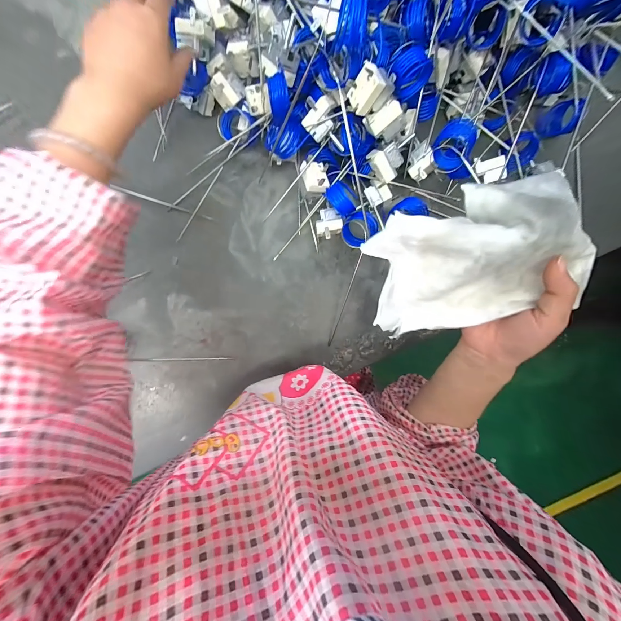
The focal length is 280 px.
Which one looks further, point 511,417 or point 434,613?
point 511,417

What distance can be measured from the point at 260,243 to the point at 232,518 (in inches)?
12.46

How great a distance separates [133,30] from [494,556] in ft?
1.51

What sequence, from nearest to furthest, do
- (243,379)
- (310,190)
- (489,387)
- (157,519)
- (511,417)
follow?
(157,519) → (489,387) → (310,190) → (243,379) → (511,417)

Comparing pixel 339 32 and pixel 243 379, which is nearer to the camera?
pixel 339 32

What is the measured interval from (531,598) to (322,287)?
33.2 cm

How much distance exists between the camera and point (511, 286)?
23.8 cm

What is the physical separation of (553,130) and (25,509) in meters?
0.66

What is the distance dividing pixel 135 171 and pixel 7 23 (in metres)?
0.28

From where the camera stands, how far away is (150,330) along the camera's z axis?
0.40 metres

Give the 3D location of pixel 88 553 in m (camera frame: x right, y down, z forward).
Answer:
(-0.136, 0.149, 0.172)

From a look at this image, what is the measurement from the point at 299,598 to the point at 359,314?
12.17 inches

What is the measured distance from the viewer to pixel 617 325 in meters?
0.80

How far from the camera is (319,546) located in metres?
0.15

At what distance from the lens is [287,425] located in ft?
0.77

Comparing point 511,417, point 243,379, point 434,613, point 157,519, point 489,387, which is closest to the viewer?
point 434,613

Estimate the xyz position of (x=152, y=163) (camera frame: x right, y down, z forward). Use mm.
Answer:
(-218, -202, 386)

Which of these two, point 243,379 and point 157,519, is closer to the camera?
point 157,519

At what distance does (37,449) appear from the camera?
0.540 feet

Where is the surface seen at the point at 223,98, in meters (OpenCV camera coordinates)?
(-0.109, -0.267, 0.354)

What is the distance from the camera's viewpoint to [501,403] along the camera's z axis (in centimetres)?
125.5

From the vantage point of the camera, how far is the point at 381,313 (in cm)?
33.6

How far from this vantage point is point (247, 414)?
9.86 inches
